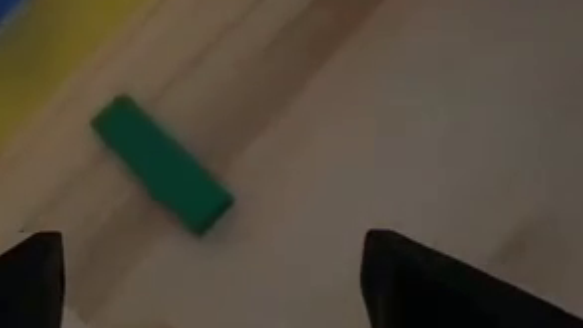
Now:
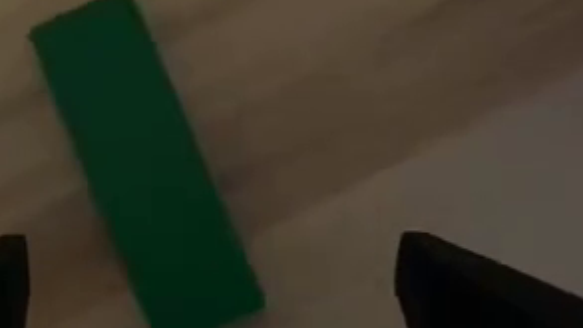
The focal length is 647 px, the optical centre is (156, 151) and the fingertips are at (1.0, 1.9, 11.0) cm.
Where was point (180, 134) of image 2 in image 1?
[169, 140]
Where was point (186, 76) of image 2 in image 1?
[165, 121]
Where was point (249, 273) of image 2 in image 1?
[220, 187]
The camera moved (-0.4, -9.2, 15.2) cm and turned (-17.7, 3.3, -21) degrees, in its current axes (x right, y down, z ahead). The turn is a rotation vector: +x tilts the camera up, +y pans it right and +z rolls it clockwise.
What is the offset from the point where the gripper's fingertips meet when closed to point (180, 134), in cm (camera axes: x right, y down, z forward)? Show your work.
In image 1: (169, 140)
Lens distortion: small
Corrected for the turn = (169, 140) rotated by (17.7, -3.3, 21) degrees = (173, -64)
Shift in y = -64 - 134 = -198 px
Pixels from centre = -64 - 151 = -215 px
Depth = (focal length × move down - pixels from centre × move ahead) / shift = (647 × (-9.2) - (-215) × 15.2) / (-198) = (-5952.4 - (-3268)) / (-198) = -2684.4 / (-198) = 13.6 cm
Right of the camera = (x - centre x) × depth / focal length = (180 - 156) × 13.6 / 647 = 0.5 cm
Down from the camera = (y - centre y) × depth / focal length = (134 - 151) × 13.6 / 647 = -0.4 cm
From the fingertips = (right, down, depth) - fingertips = (0.5, -0.4, 13.6) - (1.0, 1.9, 11.0) = (-0.5, -2.3, 2.6) cm
Between the fingers? no
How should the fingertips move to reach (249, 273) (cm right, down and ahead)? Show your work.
In image 1: (220, 187)
Lens distortion: small
Corrected for the turn = (220, 187) rotated by (17.7, -3.3, 21) degrees = (204, 3)
Shift in y = 3 - 273 = -270 px
Pixels from centre = 3 - 151 = -148 px
Depth = (focal length × move down - pixels from centre × move ahead) / shift = (647 × (-9.2) - (-148) × 15.2) / (-270) = (-5952.4 - (-2249.6)) / (-270) = -3702.8 / (-270) = 13.7 cm
Right of the camera = (x - centre x) × depth / focal length = (249 - 156) × 13.7 / 647 = 2.0 cm
Down from the camera = (y - centre y) × depth / focal length = (273 - 151) × 13.7 / 647 = 2.6 cm
From the fingertips = (right, down, depth) - fingertips = (2.0, 2.6, 13.7) - (1.0, 1.9, 11.0) = (1.0, 0.7, 2.7) cm
Between the fingers? no
